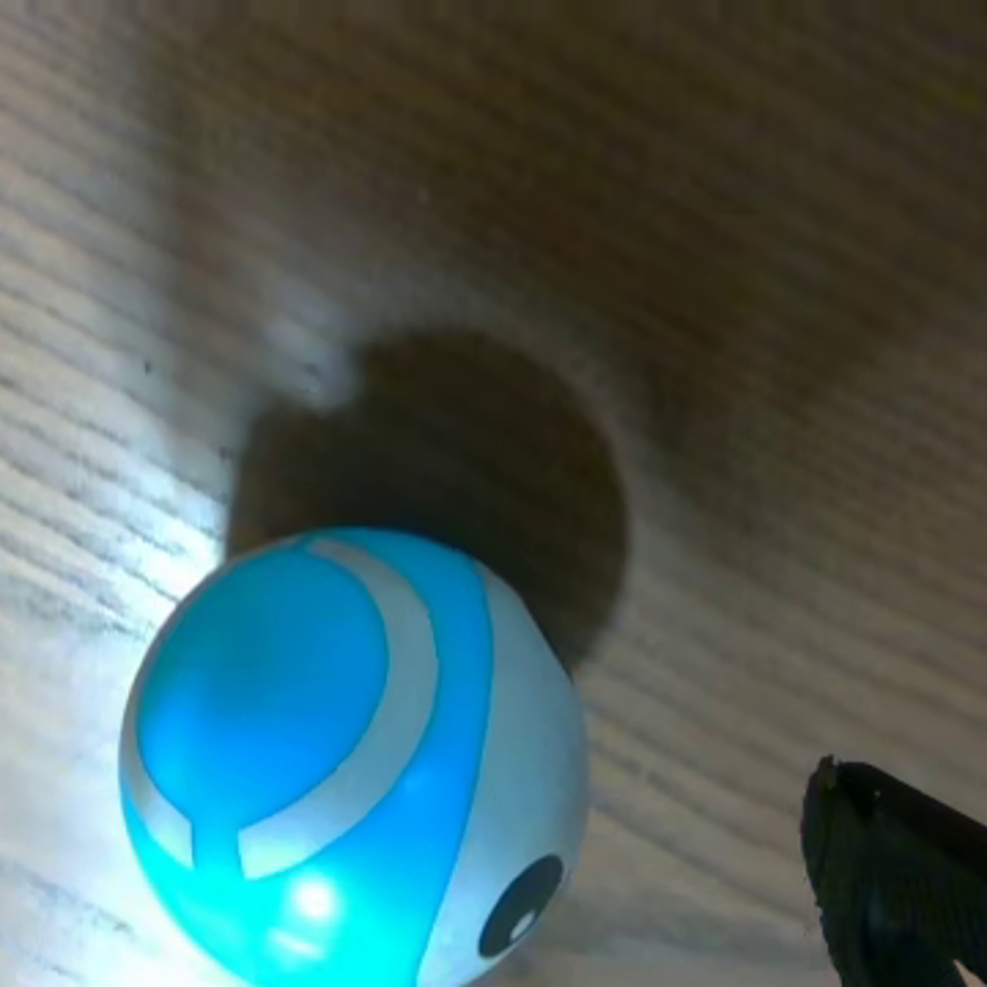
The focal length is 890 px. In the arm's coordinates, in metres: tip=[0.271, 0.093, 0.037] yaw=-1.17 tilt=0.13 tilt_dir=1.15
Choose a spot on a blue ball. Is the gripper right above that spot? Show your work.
Blue ball: at (352, 752)
Where the gripper would land: (364, 809)
Gap right in the picture ≈ -0.001 m
Gap up in the picture ≈ 0.009 m
Picture right, in the arm's axes = (cos(yaw), sin(yaw)) = (cos(-1.17), sin(-1.17)) = (0.390, -0.921)
Picture up, in the arm's axes = (-sin(yaw), cos(yaw)) = (0.921, 0.390)
Move = gap right × picture right + gap up × picture up = -0.001 × (0.390, -0.921) + 0.009 × (0.921, 0.390) = (0.008, 0.004) m
Target = tip + move = (0.271, 0.093) + (0.008, 0.004) = (0.279, 0.097) m
Length of the move = √(0.008² + 0.004²) = 0.009 m
Lined up (within 0.02 m)? 0.009 < 0.02, so yes
